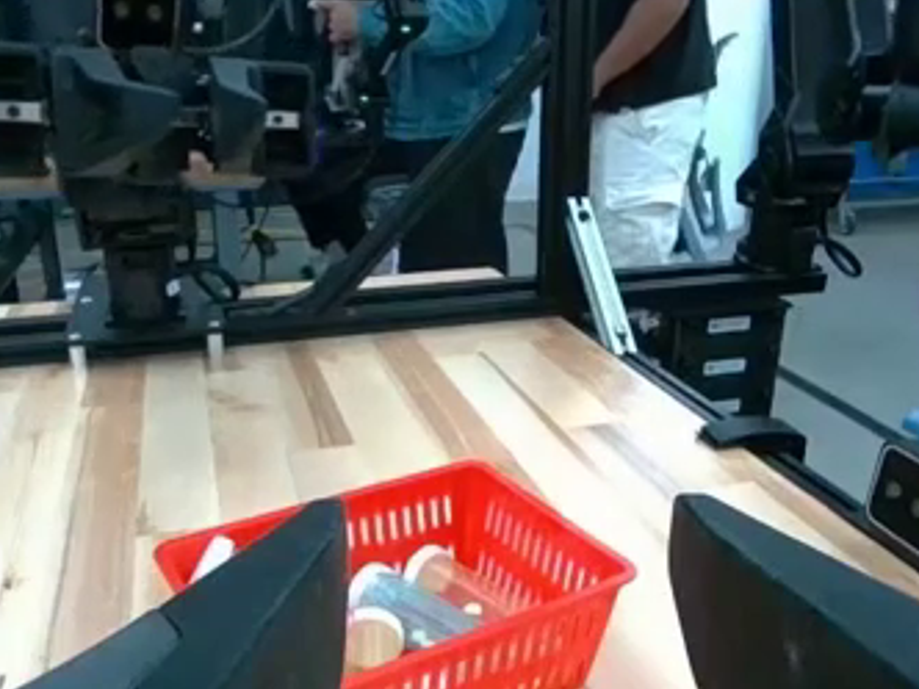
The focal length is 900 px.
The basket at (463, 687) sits 0.218 m from the gripper's fingertips.
